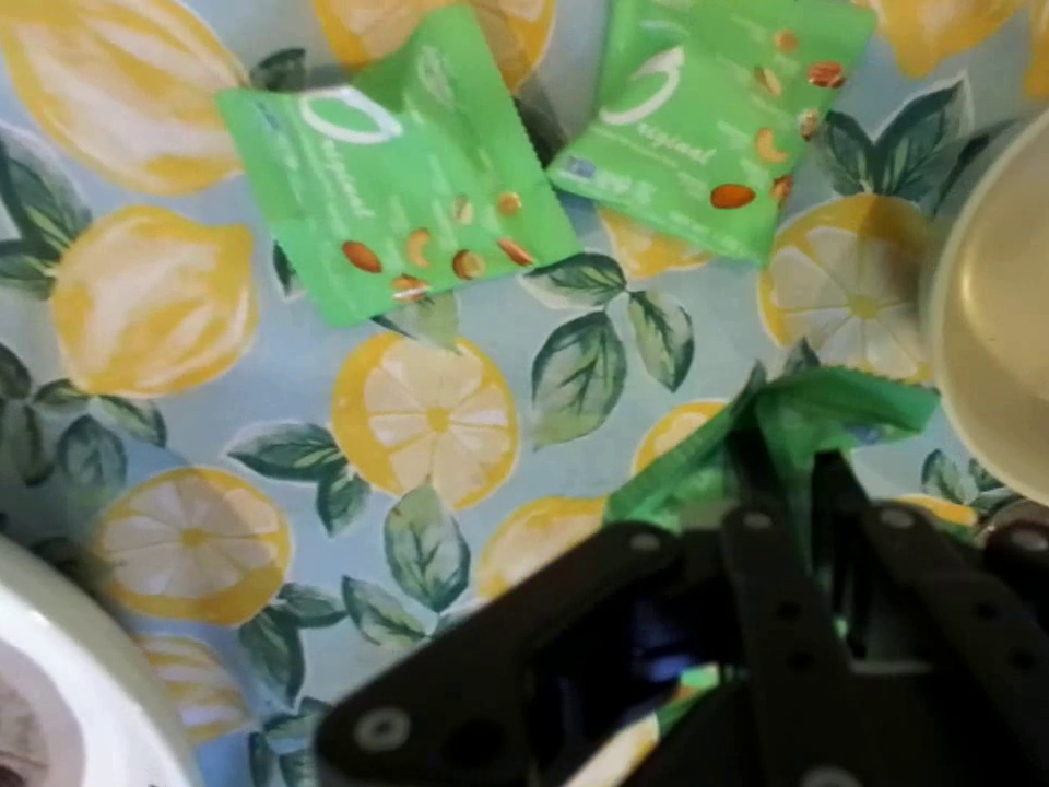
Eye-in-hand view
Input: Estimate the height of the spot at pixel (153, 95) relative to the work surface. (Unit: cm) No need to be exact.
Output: Roughly 0 centimeters.
